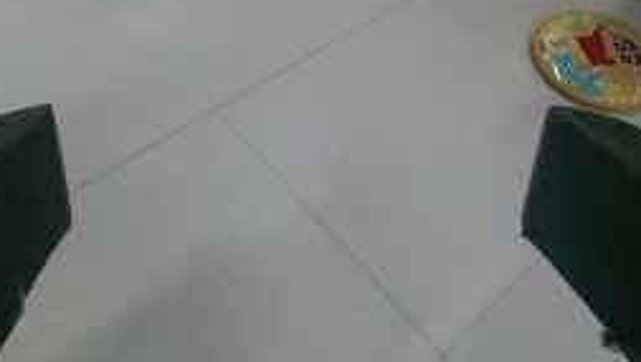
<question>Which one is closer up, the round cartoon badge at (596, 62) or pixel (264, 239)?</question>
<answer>Pixel (264, 239).</answer>
